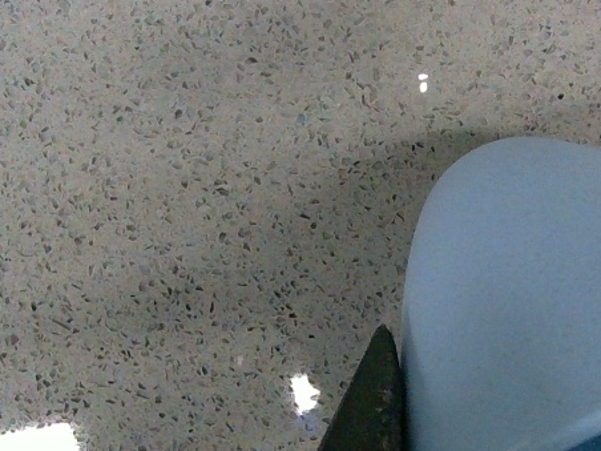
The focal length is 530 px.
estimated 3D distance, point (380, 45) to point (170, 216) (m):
0.087
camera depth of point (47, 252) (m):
0.181
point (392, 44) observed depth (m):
0.171
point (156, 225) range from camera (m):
0.177
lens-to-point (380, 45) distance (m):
0.172
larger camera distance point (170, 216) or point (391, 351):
point (170, 216)
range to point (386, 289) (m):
0.169
